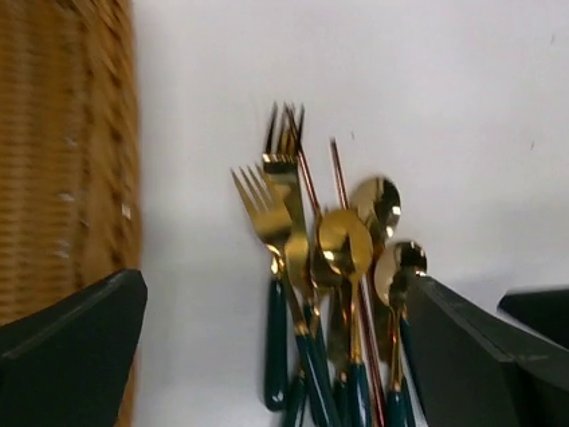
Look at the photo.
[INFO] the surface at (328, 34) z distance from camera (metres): 0.368
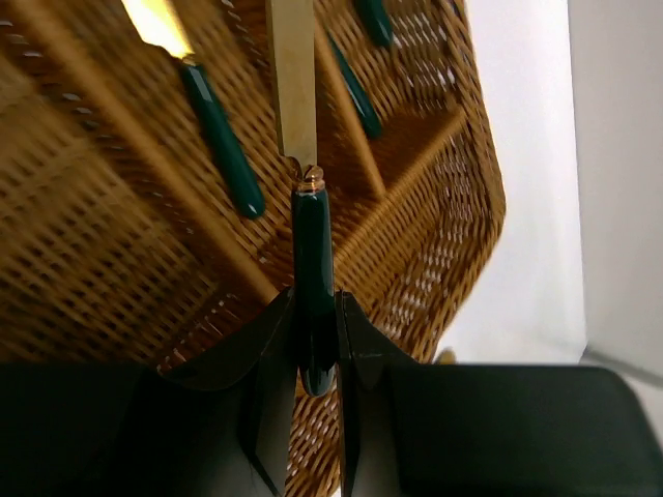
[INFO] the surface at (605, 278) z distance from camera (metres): 0.723
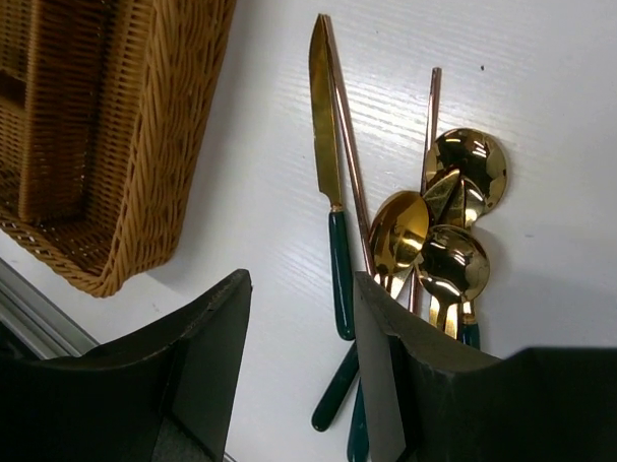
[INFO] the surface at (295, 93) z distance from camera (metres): 0.250
